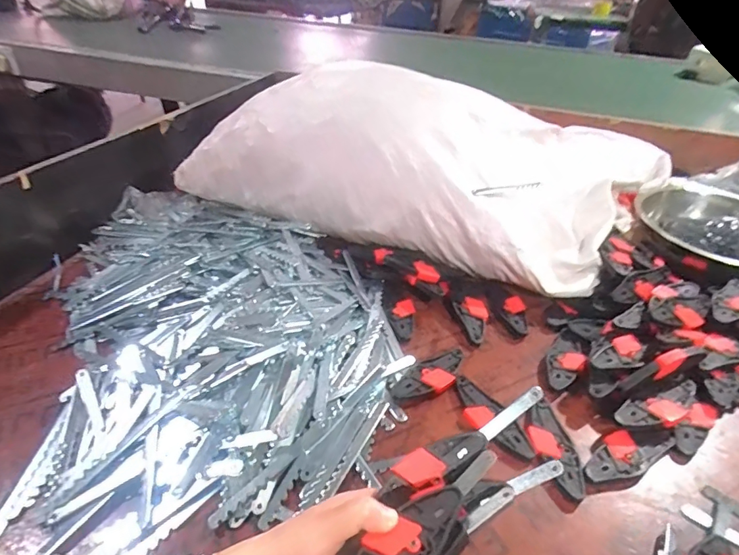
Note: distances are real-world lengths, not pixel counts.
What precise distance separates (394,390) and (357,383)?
4.7 centimetres

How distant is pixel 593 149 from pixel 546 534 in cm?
63.4

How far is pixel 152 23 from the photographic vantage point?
203.8 cm

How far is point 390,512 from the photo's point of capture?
341mm

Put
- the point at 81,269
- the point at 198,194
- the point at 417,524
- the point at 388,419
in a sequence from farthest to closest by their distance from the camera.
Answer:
the point at 198,194 > the point at 81,269 > the point at 388,419 > the point at 417,524

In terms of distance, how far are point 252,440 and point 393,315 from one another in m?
0.274

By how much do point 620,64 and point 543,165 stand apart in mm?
889

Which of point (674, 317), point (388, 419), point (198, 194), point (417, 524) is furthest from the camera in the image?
point (198, 194)

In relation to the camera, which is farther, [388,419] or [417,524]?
[388,419]

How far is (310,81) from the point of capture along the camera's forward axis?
76.2 cm

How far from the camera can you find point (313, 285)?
2.215 ft

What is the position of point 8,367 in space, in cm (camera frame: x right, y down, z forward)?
(-43.5, 10.9, 54.4)

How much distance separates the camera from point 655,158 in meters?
0.794

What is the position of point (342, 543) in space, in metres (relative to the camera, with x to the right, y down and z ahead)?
(-0.020, 0.196, 0.334)

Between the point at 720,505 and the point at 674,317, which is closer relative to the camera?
the point at 720,505

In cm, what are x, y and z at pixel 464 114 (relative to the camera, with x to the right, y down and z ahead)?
(16.3, -28.1, 77.8)

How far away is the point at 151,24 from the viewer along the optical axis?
204.9 centimetres

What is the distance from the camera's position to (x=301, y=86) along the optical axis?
767mm

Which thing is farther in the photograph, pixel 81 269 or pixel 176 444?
pixel 81 269

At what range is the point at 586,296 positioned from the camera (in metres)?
0.686

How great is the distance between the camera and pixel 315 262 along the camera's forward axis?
737mm

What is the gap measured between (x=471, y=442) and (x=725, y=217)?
71.5 cm

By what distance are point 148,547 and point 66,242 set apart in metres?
0.551
